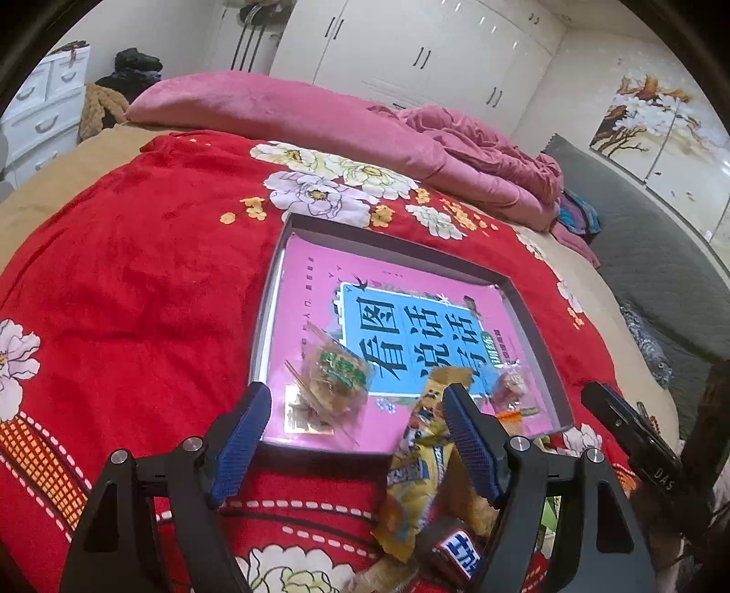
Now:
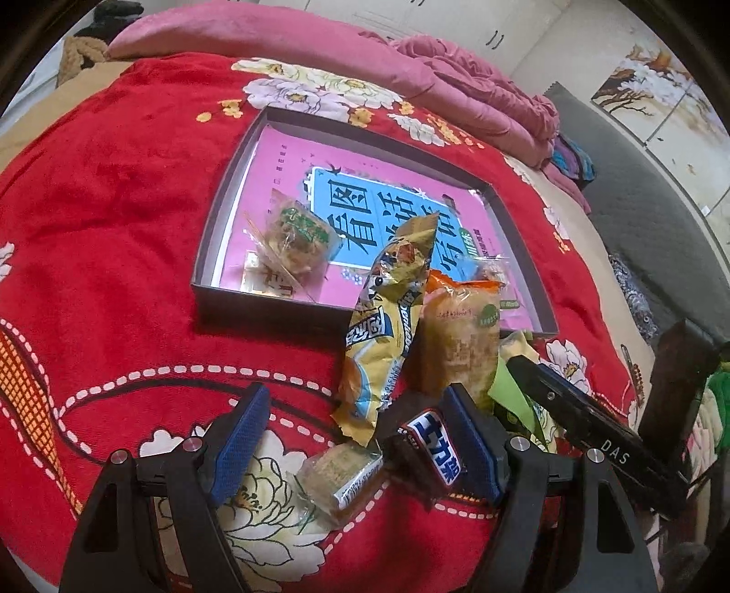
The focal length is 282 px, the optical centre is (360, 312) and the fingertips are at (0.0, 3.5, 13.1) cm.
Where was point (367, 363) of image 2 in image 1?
[407, 501]
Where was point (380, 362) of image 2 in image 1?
[418, 500]
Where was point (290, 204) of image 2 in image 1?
[328, 345]
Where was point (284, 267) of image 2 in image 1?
[326, 411]
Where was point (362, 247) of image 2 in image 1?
[393, 374]
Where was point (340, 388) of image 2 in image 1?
[382, 518]
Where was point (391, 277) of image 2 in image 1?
[429, 430]
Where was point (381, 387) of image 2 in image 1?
[418, 517]
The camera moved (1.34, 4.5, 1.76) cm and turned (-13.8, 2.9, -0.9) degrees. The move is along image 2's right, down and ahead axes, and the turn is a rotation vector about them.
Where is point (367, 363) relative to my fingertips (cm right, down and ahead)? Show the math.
Match in image 1: (407, 501)
Lens distortion: too large to triangulate
Depth by eye ≈ 12.7 cm
Right of the camera = (x - centre x) × depth / focal length = (367 - 360) × 12.7 / 282 = 0.3 cm
Down from the camera = (y - centre y) × depth / focal length = (363 - 312) × 12.7 / 282 = 2.3 cm
From the fingertips = (right, down, depth) - fingertips = (0.3, 2.3, 12.7) - (0.0, 3.5, 13.1) = (0.3, -1.2, -0.4) cm
Is that point where the fingertips would close? maybe
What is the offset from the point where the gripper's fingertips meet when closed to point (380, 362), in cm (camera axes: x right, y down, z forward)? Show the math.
Match in image 1: (418, 500)
Lens distortion: too large to triangulate
Depth by eye ≈ 12.8 cm
Right of the camera = (x - centre x) × depth / focal length = (380 - 360) × 12.8 / 282 = 0.9 cm
Down from the camera = (y - centre y) × depth / focal length = (362 - 312) × 12.8 / 282 = 2.3 cm
From the fingertips = (right, down, depth) - fingertips = (0.9, 2.3, 12.8) - (0.0, 3.5, 13.1) = (0.9, -1.2, -0.3) cm
Is that point where the fingertips would close? maybe
